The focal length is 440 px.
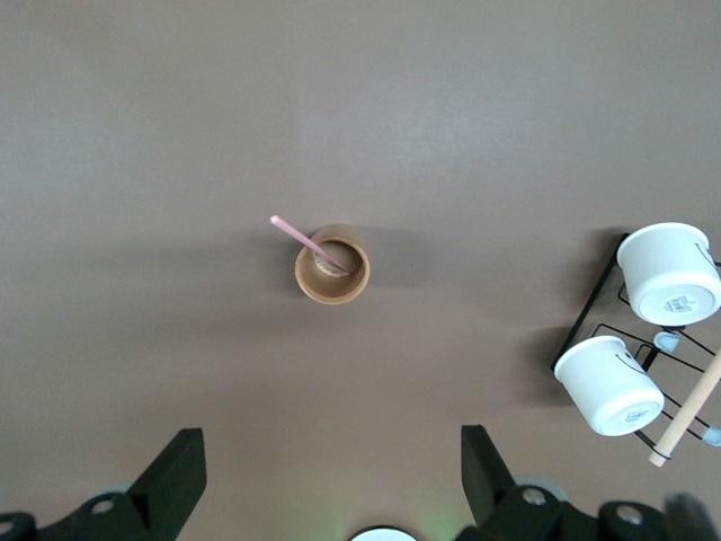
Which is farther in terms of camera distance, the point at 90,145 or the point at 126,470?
the point at 126,470

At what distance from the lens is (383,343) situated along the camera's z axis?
638mm

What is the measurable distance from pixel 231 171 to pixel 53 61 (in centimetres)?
25.9

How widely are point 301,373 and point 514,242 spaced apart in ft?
1.181

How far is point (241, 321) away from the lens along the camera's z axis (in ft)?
2.066

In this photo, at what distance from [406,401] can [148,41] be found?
604mm

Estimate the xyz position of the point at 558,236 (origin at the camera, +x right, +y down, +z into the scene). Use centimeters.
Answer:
(27.1, -5.0, 60.3)

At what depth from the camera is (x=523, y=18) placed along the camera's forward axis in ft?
1.780

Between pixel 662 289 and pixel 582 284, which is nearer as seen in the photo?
pixel 662 289

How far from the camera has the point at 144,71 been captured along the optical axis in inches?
21.83

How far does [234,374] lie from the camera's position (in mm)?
649

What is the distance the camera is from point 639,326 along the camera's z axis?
2.051ft

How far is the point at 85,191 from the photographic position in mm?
588

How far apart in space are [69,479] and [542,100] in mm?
904

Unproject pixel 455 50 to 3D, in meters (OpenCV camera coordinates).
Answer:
(0.118, -0.282, 0.550)

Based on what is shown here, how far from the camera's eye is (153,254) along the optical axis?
0.608 meters

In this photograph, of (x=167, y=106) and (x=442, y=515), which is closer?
(x=167, y=106)

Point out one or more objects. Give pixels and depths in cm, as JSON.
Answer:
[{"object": "pale pink chopstick", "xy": [306, 241], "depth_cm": 45.6}]
